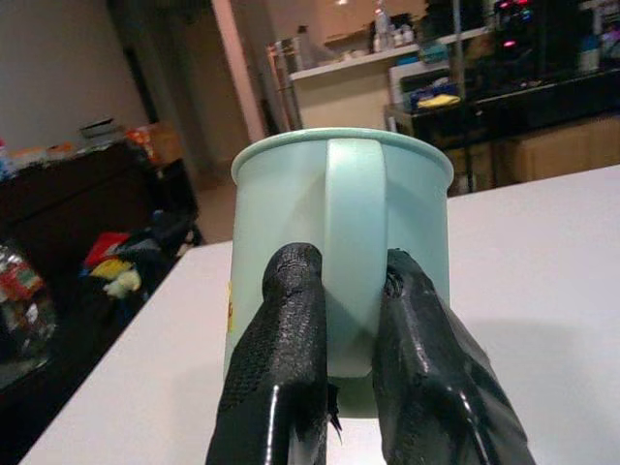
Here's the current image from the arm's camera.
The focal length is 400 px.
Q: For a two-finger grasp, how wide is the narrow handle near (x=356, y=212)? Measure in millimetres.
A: 13
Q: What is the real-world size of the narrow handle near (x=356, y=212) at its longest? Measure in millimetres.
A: 52
